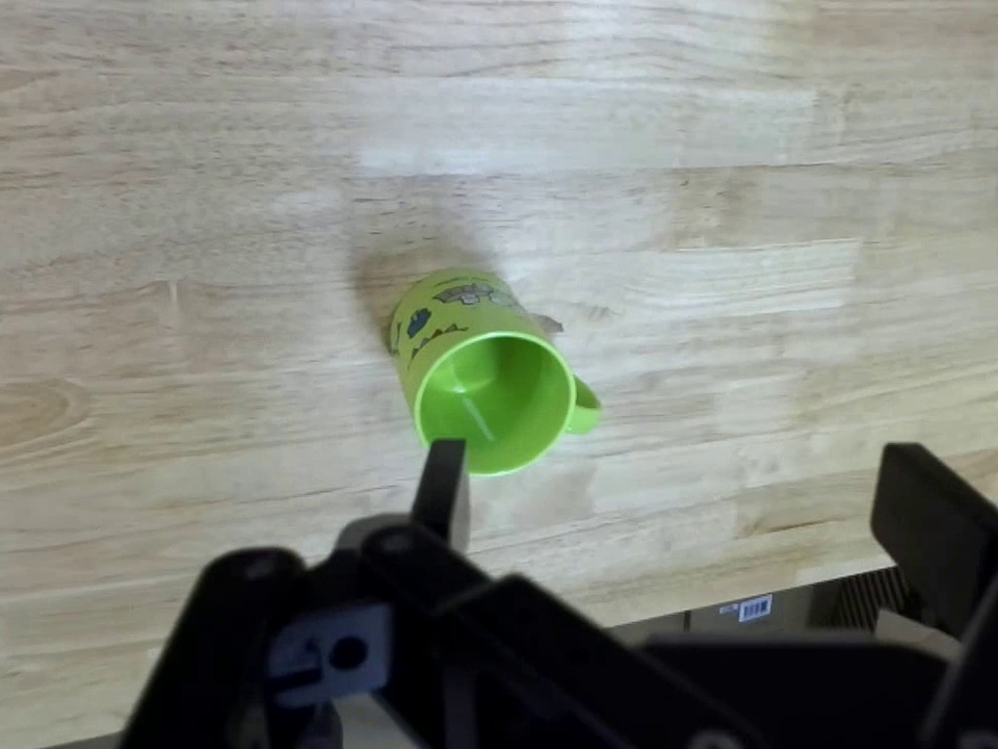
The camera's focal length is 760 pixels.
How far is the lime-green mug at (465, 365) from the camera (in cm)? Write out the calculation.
Actual size: about 12.3 cm
Edge pixels: (407, 291), (538, 456)
Apparent size = sqrt((538 - 407)^2 + (456 - 291)^2) = 211 px
Distance from the camera = focal length * actual size / apparent size = 760 * 12.3 / 211 = 44.3 cm
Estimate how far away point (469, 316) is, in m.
0.39
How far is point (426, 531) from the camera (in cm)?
11.8
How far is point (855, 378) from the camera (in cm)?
59.1
